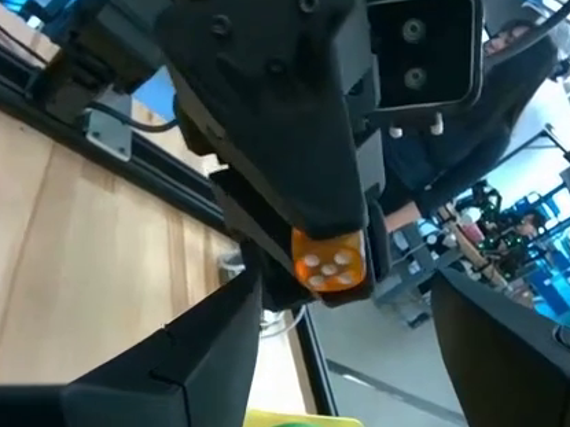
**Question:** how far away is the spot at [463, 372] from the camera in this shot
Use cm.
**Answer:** 8.7

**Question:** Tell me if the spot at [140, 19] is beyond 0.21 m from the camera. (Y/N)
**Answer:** Y

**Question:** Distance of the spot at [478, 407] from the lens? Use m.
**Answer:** 0.081

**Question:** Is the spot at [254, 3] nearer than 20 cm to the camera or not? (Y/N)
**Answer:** Y

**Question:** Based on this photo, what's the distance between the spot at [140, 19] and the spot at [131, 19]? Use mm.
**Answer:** 8

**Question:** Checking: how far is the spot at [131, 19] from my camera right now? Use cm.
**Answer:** 39.6

